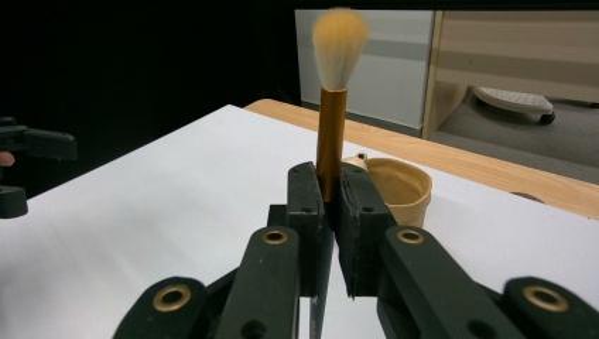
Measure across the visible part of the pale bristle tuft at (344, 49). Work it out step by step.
Real size ~ 1.3 cm
Endpoints: (314, 49), (362, 49)
Size in the image = 362 - 314 = 48 px
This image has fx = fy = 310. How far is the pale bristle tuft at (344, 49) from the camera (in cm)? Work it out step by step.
Depth = focal length * real size / size in the image = 310 * 1.3 / 48 = 8.4 cm
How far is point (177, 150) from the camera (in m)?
0.53
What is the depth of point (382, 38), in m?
1.42
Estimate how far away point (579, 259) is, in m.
0.28
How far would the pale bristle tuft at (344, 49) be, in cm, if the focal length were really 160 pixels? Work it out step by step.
Depth = focal length * real size / size in the image = 160 * 1.3 / 48 = 4.3 cm
